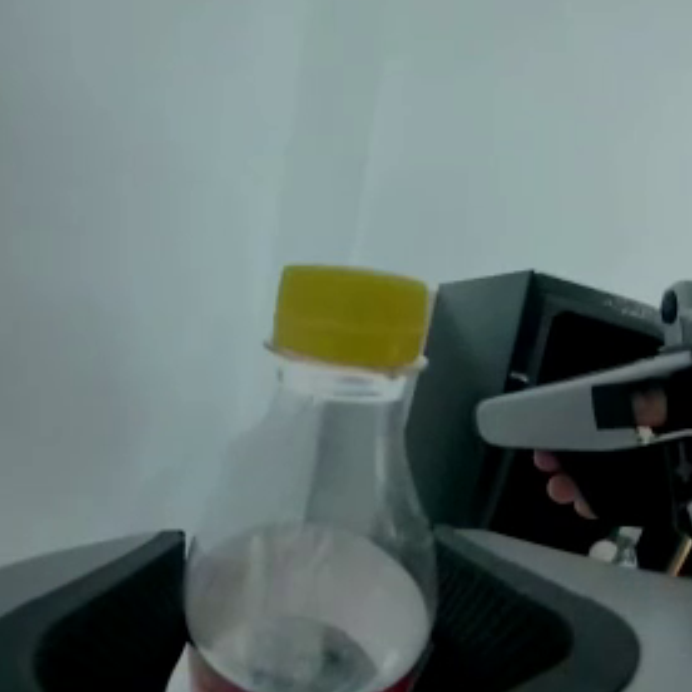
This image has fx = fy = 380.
How big is the yellow cap along its longest side? In centimetres, please.
Answer: 3 cm
